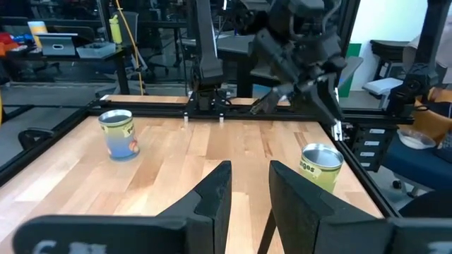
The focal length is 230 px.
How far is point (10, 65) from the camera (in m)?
3.342
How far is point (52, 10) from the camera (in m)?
3.247
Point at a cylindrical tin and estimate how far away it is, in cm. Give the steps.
Position in the image: (322, 159)
Edges: (301, 159), (338, 172)
Apparent size = sqrt((338 - 301)^2 + (172 - 159)^2) = 39 px
Real size ≈ 6.2 cm
Distance = focal length * real size / apparent size = 230 * 6.2 / 39 = 36.6 cm
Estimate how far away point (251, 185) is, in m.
0.459
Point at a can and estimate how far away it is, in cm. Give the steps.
Position in the image: (115, 119)
Edges: (113, 110), (124, 160)
Apparent size = sqrt((124 - 113)^2 + (160 - 110)^2) = 51 px
Real size ≈ 11.4 cm
Distance = focal length * real size / apparent size = 230 * 11.4 / 51 = 51.4 cm
